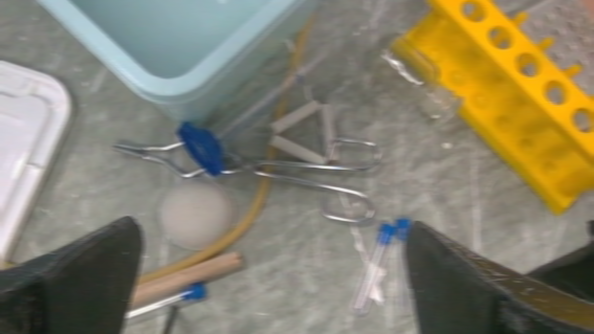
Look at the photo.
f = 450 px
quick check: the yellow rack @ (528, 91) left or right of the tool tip right
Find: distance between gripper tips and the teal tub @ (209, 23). ~0.342 m
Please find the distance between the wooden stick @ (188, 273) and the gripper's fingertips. ~0.251 m
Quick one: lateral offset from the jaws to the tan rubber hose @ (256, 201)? left by 0.026 m
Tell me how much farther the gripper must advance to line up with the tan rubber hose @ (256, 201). ~0.155 m
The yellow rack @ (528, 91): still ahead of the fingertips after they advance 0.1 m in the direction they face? yes
